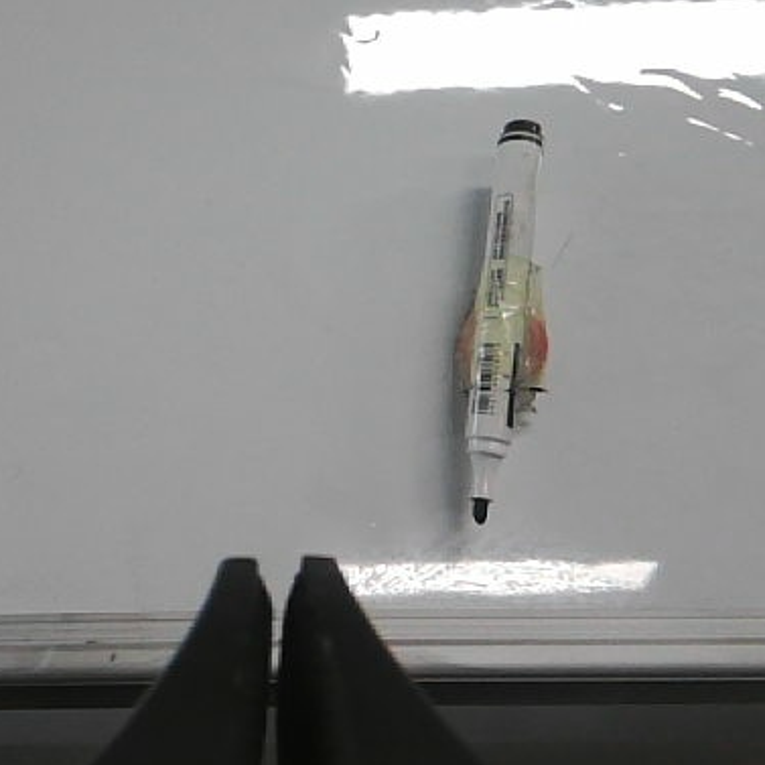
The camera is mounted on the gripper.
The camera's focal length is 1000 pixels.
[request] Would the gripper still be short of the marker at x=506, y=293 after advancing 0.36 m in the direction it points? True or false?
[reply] False.
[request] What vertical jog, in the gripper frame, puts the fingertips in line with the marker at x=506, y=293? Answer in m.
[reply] Move 0.027 m down.
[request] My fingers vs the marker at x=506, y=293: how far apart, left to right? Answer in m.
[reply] It's 0.077 m right.
